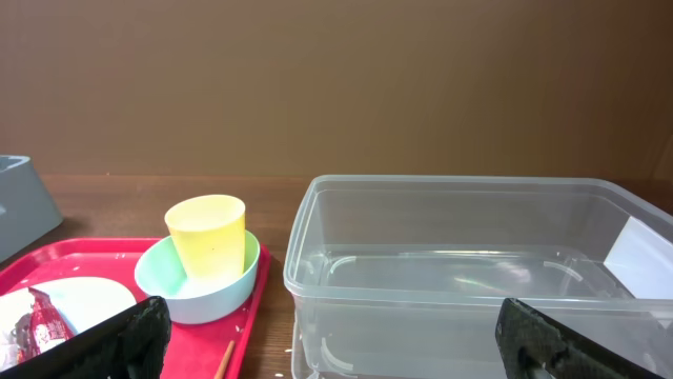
is the yellow cup thinner than 5 cm across
True or false?

false

